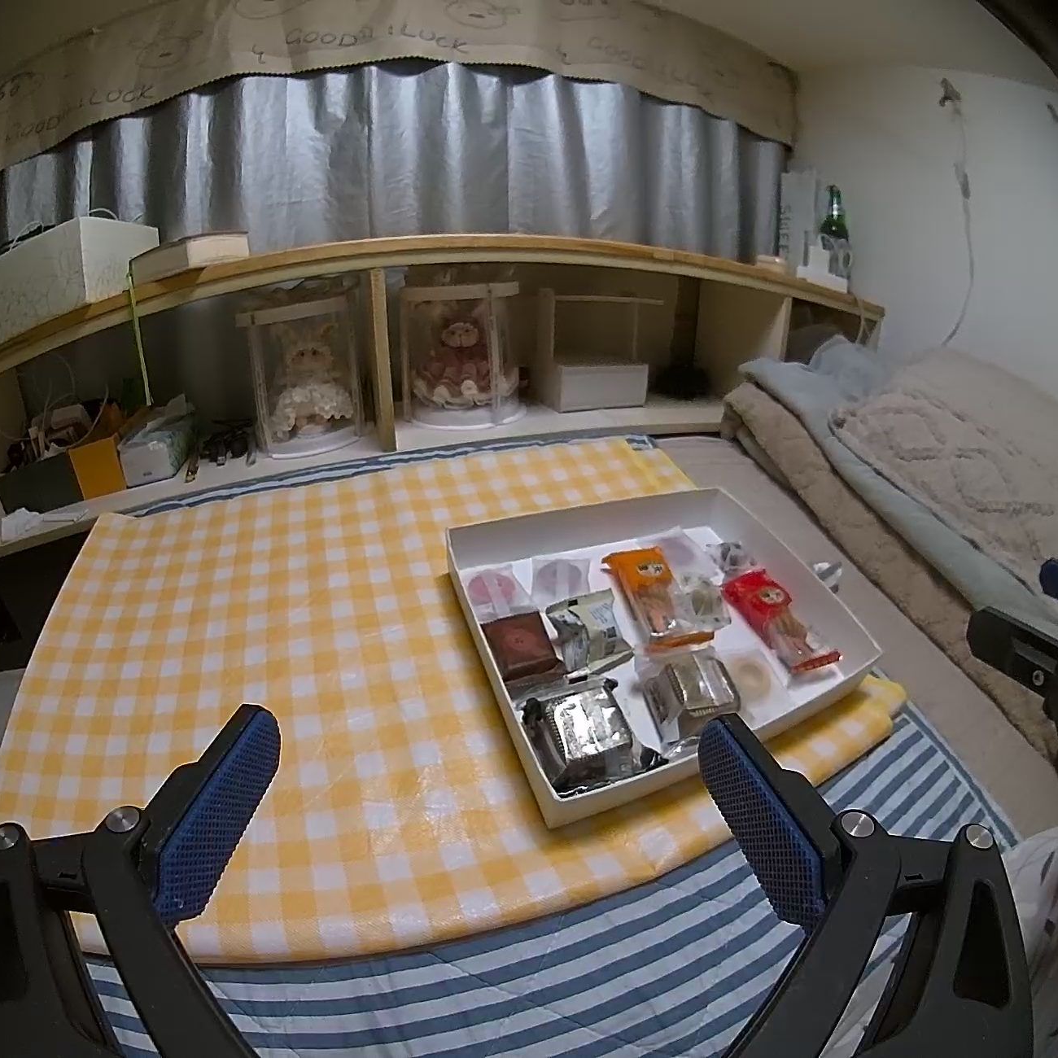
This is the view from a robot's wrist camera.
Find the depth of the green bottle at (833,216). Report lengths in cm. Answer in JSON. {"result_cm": 69.6}
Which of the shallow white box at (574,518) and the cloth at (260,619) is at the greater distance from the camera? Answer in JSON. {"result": "shallow white box"}
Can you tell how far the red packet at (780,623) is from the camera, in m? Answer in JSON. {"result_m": 0.397}
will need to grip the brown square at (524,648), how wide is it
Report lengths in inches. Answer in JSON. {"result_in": 1.9}
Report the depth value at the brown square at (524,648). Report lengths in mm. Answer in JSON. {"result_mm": 395}
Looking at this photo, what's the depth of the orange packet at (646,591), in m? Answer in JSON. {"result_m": 0.427}
